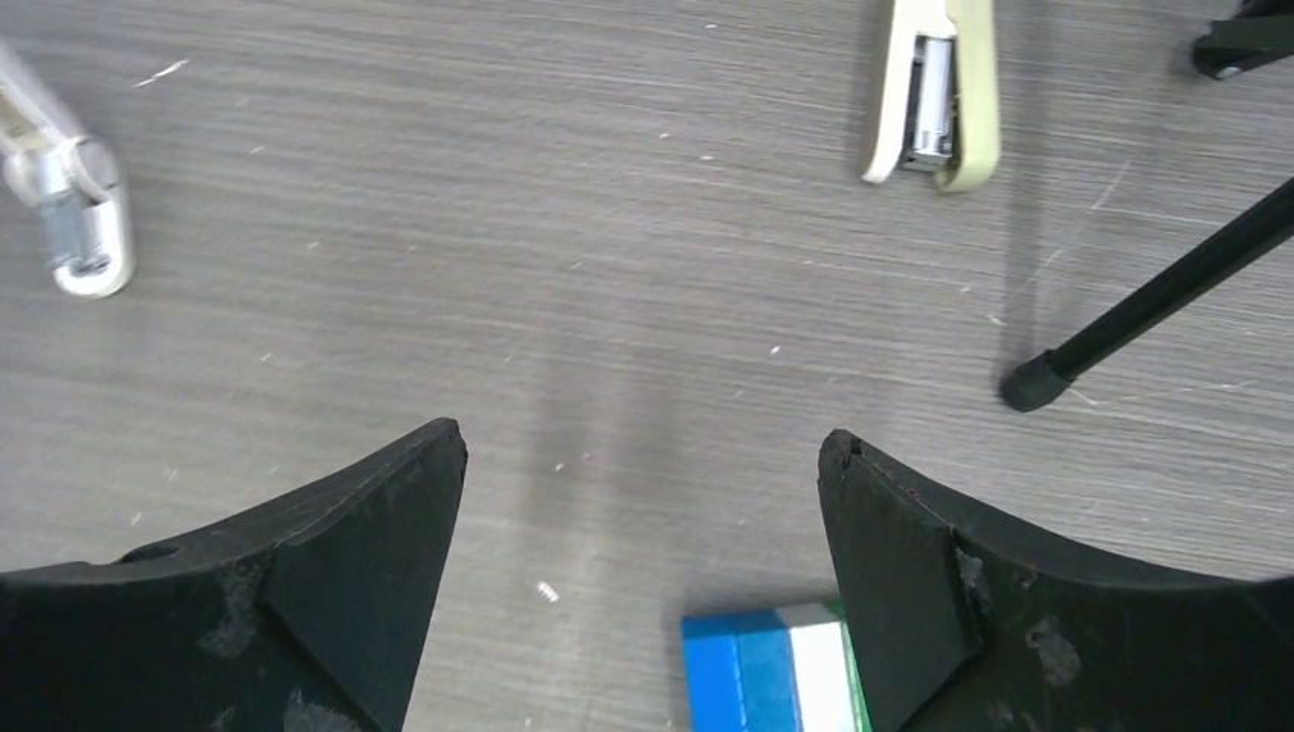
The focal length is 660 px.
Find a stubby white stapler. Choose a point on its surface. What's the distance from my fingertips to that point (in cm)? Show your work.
Where the fingertips would meet: at (637, 443), depth ≈ 14.9 cm
Stubby white stapler: at (931, 125), depth ≈ 26.8 cm
Forward = object depth − fingertip depth = 26.8 − 14.9 = 11.9 cm
Right of the fingertips ≈ 11.8 cm
Down from the fingertips ≈ -11.6 cm
Total distance = √(forward² + right² + down²) = √(11.9² + 11.8² + (-11.6)²) = 20.4 cm
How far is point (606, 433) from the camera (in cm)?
27.7
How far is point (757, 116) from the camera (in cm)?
29.6
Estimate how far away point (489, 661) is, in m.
0.266
